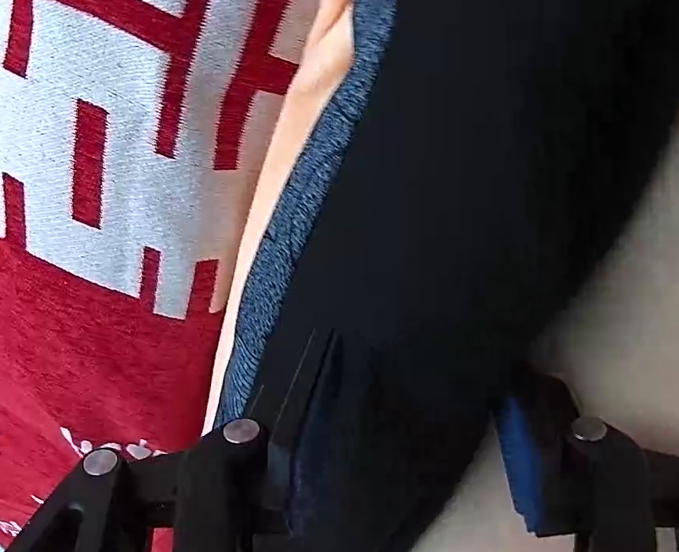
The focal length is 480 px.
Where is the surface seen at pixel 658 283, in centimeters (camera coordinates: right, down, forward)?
(6.5, 0.3, 8.5)

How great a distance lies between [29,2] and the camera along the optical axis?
7.49 inches

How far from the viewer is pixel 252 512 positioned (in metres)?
0.075

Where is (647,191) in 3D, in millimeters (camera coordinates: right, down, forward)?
(65, -17, 86)

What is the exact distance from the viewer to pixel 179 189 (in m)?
0.265

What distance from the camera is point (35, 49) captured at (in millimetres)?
206

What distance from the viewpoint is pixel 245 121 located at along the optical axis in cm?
25.5

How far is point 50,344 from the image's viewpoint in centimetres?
33.6

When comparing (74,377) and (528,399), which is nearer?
(528,399)

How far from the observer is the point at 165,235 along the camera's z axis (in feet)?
0.924

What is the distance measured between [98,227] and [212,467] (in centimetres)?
24.3

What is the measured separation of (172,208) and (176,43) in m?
0.096

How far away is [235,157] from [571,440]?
23.7 cm

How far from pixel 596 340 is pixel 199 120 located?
0.219 metres

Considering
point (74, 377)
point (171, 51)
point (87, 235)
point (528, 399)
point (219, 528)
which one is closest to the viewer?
point (219, 528)

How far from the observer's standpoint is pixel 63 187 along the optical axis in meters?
0.254

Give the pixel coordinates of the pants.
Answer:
[502,113]
